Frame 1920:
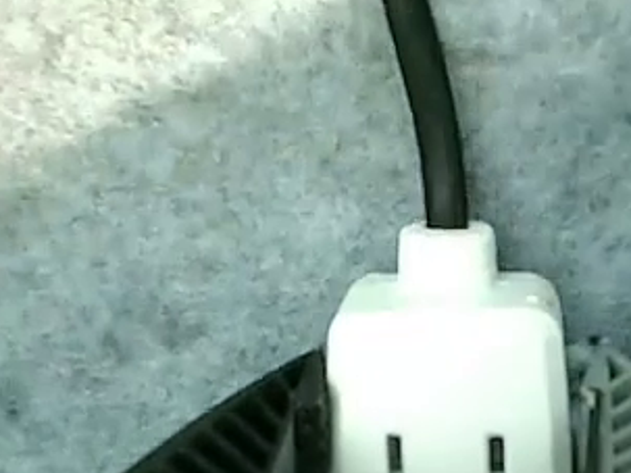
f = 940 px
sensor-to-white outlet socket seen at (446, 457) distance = 0.111 meters
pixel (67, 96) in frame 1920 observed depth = 0.119 meters
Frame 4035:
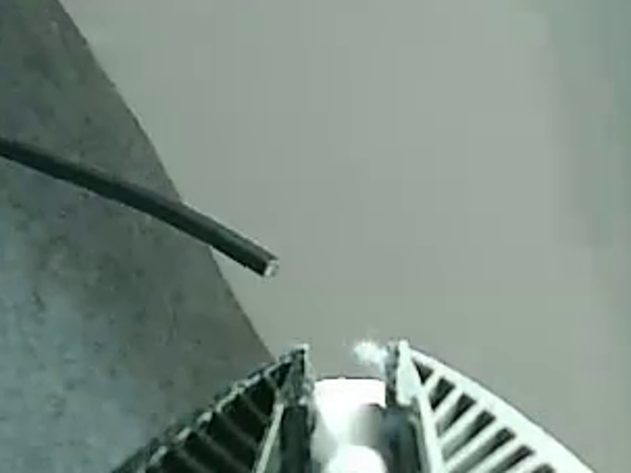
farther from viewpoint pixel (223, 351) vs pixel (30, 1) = pixel (223, 351)
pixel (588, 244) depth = 0.473 meters
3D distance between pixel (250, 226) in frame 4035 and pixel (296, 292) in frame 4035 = 0.050 meters
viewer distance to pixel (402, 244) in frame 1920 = 0.114 meters
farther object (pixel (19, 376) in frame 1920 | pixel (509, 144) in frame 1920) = pixel (19, 376) in frame 1920
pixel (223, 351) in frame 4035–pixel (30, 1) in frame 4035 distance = 0.191 meters
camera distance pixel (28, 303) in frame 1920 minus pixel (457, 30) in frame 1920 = 0.021 meters
